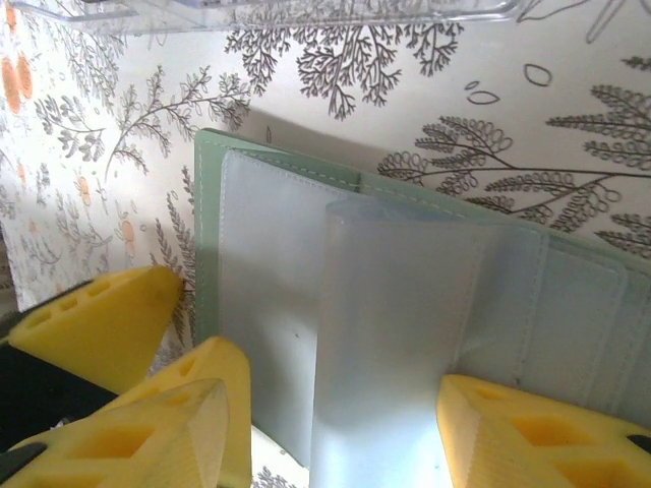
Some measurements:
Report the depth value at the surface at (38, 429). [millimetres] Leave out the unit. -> 154
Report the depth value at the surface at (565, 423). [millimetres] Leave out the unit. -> 69
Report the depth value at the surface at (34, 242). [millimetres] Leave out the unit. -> 344
